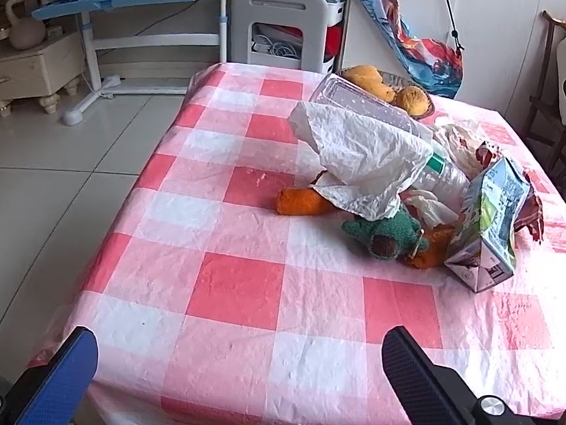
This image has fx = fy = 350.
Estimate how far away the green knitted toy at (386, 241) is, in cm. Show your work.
Physical size ≈ 2.8 cm
Edges: (381, 219), (390, 258)
Size in pixels = sqrt((390 - 381)^2 + (258 - 219)^2) = 40 px
Depth = focal length * physical size / size in pixels = 350 * 2.8 / 40 = 24.5 cm
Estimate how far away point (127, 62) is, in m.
1.478
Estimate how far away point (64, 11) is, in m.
0.854
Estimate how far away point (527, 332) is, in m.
0.194
